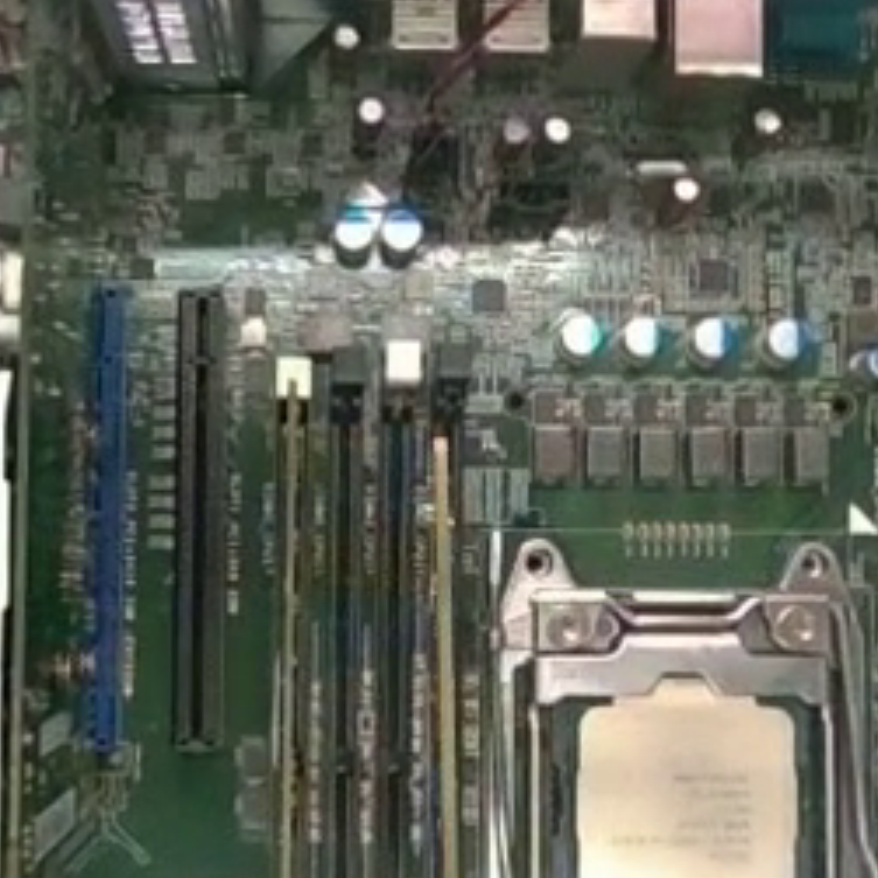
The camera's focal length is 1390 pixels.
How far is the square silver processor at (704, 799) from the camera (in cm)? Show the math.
Actual span ≈ 7.5 cm
Edge pixels: (487, 794), (864, 804)
Apparent span = √((864 - 487)² + (804 - 794)²) = 377 px
Distance from the camera = focal length × actual span / apparent span = 1390 × 7.5 / 377 = 27.7 cm
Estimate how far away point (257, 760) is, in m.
0.274
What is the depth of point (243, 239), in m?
0.280
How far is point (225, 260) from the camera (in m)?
0.280
